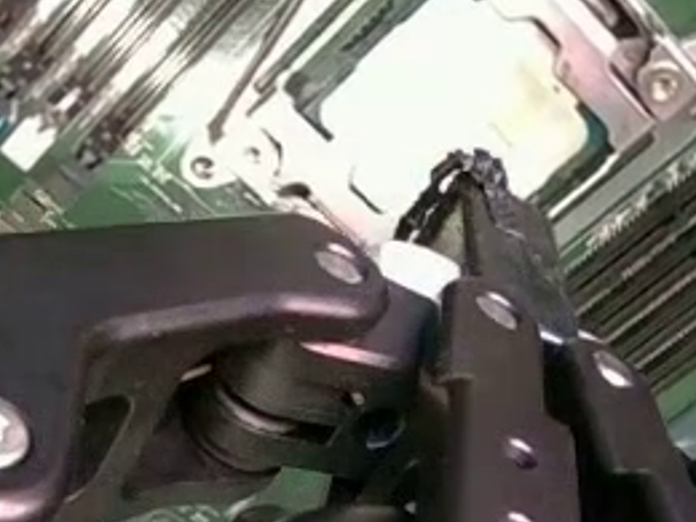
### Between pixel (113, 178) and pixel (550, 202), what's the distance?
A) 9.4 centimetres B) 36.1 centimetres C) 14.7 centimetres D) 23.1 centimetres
A

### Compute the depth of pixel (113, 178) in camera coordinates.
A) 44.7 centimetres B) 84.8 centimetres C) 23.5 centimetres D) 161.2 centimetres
C

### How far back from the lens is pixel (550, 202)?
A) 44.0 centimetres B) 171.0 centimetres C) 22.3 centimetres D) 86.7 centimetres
C

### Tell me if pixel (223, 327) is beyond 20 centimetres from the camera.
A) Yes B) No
B

